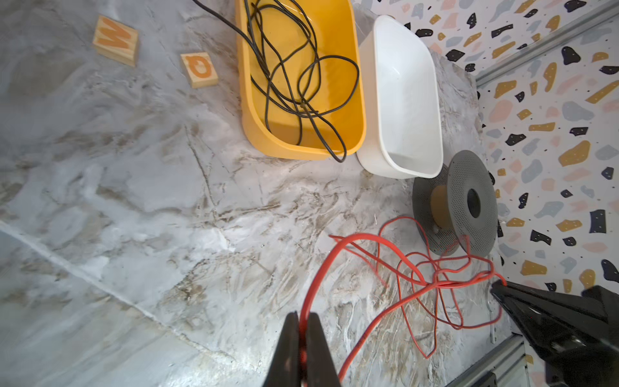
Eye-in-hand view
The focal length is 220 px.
**Question:** Give the depth of the spot at column 134, row 357 relative to the camera. Report lengths in cm. Reply in plain English.
**Answer:** It's roughly 19.9 centimeters from the lens.

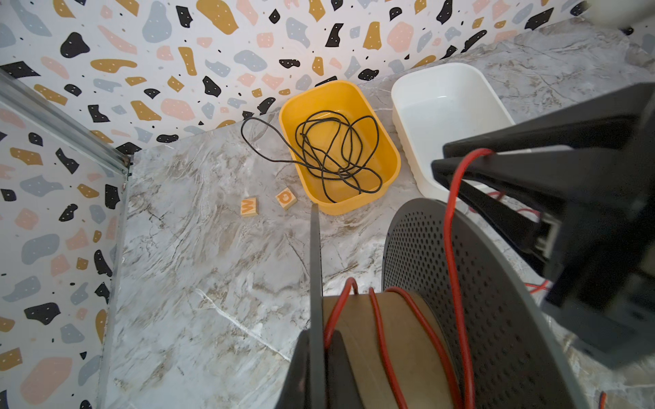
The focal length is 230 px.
**Question:** Give the depth of the spot at column 319, row 19 relative to the camera. Report lengths in cm. Reply in plain English.
**Answer:** It's roughly 42.3 centimeters from the lens.

